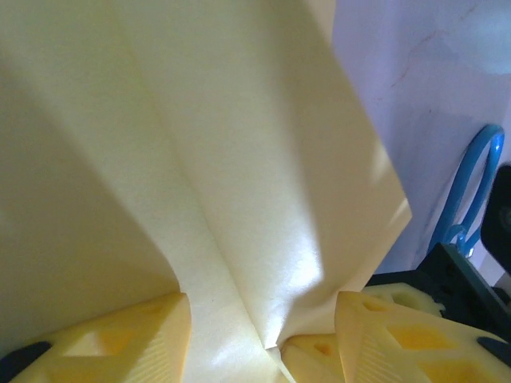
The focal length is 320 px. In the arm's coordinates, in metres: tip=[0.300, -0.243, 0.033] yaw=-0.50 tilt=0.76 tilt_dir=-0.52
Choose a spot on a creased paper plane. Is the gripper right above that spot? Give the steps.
Creased paper plane: at (240, 159)
Going straight down, the gripper lands at: (231, 284)
Offset right in the image ≈ 0.005 m
Offset up in the image ≈ 0.043 m
Image right, in the arm's axes = (cos(yaw), sin(yaw)) = (cos(-0.50), sin(-0.50)) = (0.878, -0.479)
Image up, in the arm's axes = (-sin(yaw), cos(yaw)) = (0.479, 0.878)
Move = offset right * image right + offset up * image up = 0.005 * (0.878, -0.479) + 0.043 * (0.479, 0.878) = (0.025, 0.035) m
New position = tip + move = (0.300, -0.243) + (0.025, 0.035) = (0.325, -0.208) m
Distance to move = sqrt(0.025^2 + 0.035^2) = 0.043 m
Lined up (within 0.02 m)? 0.043 >= 0.02, so no
